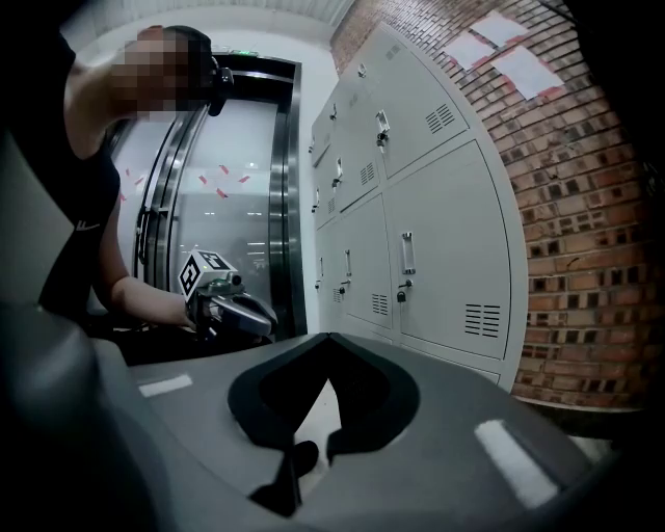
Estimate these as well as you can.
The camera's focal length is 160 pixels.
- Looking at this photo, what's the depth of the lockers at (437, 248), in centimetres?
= 31.4
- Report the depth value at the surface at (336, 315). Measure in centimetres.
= 75.4
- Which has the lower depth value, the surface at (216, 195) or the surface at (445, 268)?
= surface at (445, 268)
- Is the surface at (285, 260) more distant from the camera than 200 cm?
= no
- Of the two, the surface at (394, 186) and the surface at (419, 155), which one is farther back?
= surface at (394, 186)
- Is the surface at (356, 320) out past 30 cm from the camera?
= yes
